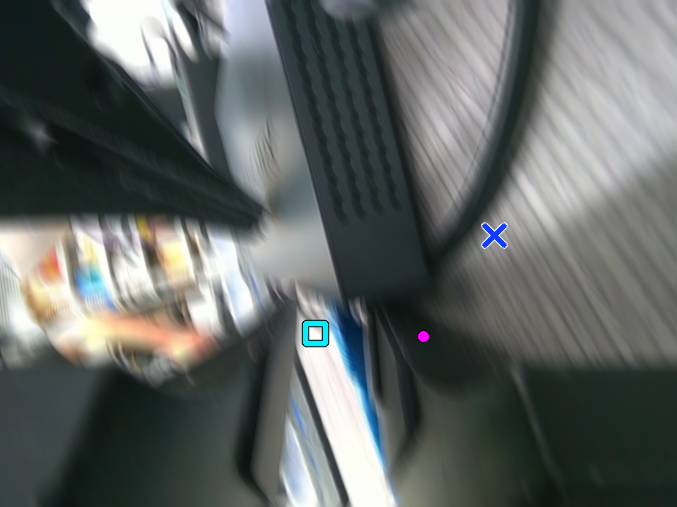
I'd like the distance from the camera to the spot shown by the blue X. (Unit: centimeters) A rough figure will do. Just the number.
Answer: 9
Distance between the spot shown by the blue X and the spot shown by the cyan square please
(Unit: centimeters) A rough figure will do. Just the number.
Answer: 19
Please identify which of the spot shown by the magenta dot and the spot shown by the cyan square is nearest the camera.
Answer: spot shown by the magenta dot
